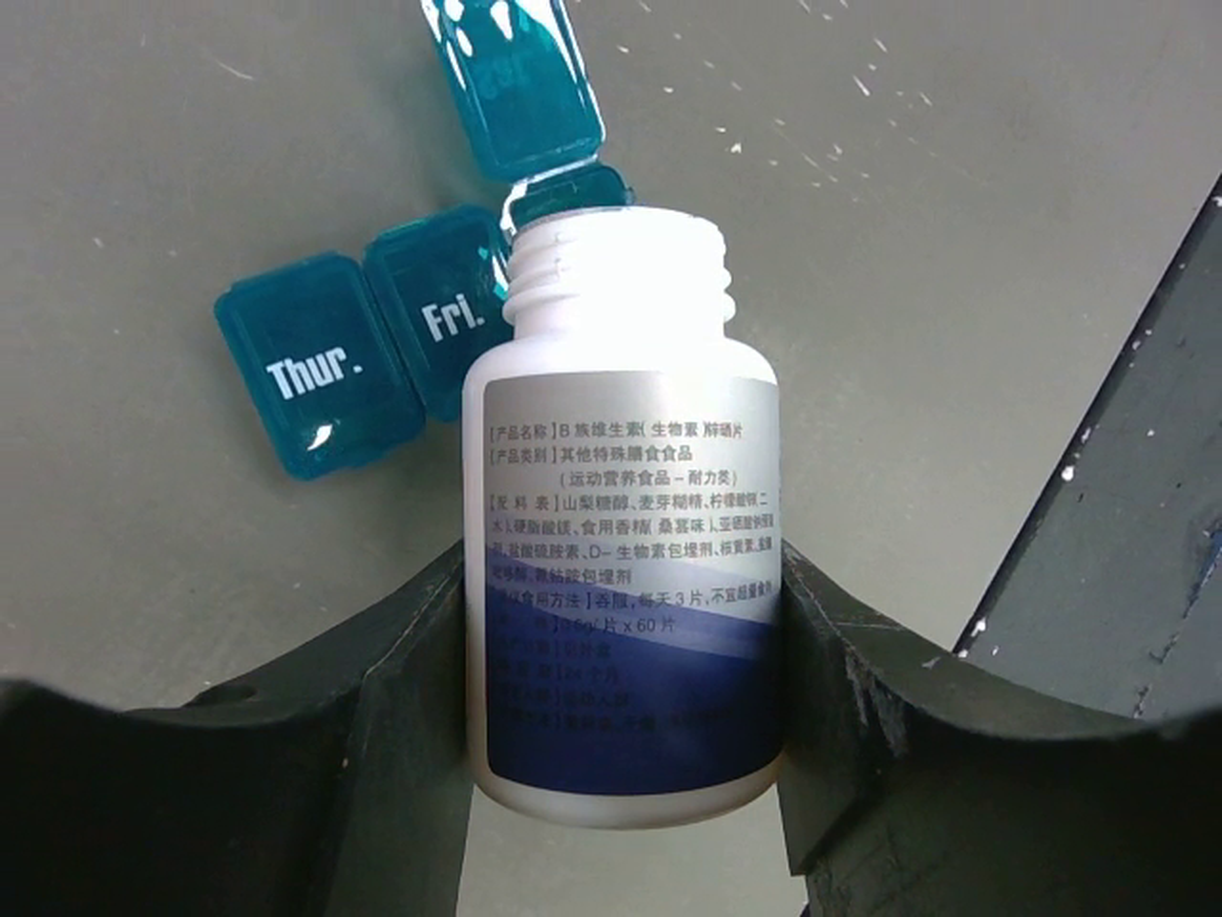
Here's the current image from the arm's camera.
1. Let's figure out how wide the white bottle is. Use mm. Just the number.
45
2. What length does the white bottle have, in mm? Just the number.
83
